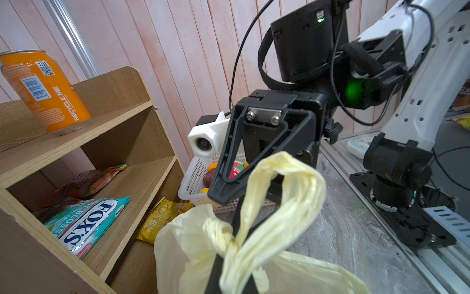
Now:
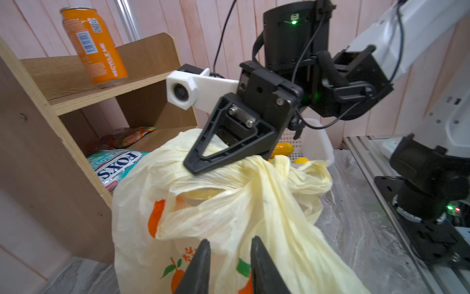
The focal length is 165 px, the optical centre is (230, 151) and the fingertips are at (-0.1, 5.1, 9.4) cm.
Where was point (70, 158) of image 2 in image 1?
[27, 236]
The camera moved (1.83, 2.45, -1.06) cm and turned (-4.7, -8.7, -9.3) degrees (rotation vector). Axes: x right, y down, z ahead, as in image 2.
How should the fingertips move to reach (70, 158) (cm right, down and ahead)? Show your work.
Match in image 1: (27, 236)
Lens distortion: small, but non-square pixels can throw off triangulation
Estimated depth ≈ 20.3 cm
Right of the camera = (x − centre x) × depth / focal length = (70 − 230) × 20.3 / 165 = -19.7 cm
Down from the camera = (y − centre y) × depth / focal length = (158 − 151) × 20.3 / 165 = 0.9 cm
From the fingertips = (right, down, depth) − fingertips = (-19.7, 0.9, 20.3) − (-0.1, 5.1, 9.4) = (-19.6, -4.2, 10.9) cm
Would closing now pinch that exact spot? no
